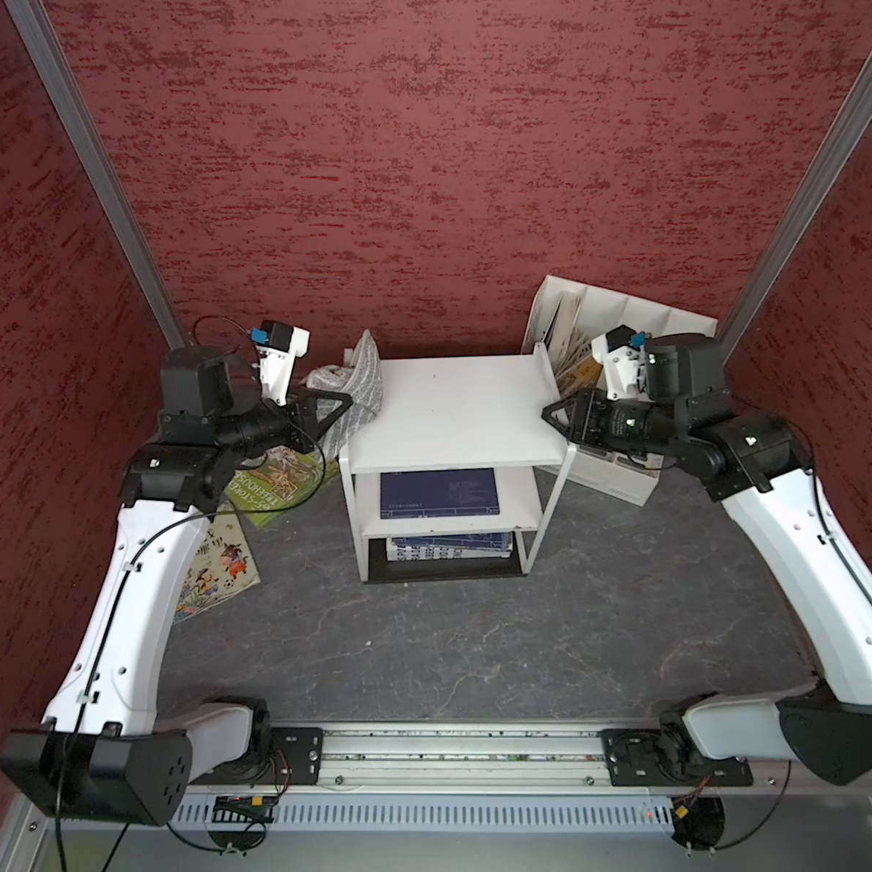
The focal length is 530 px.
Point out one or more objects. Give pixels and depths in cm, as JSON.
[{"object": "white ventilation grille strip", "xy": [194, 813], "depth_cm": 71.5}, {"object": "white blue magazine in holder", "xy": [556, 303], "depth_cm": 103.8}]
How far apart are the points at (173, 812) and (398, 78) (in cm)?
92.2
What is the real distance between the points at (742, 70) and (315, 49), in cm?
62.6
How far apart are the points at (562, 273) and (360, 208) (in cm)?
41.1
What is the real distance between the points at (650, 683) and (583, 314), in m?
0.674
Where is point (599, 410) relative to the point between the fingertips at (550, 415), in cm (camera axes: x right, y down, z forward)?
3.2, -0.3, -10.0
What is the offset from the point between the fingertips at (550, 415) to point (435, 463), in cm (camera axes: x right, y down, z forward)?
-15.3, 6.2, -4.0
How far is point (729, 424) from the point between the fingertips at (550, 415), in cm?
24.9
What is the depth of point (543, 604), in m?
0.900
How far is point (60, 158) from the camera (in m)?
0.804
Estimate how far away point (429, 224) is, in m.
0.959
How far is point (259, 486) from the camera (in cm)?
101.8
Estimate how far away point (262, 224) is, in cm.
96.1
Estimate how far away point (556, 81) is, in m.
0.787
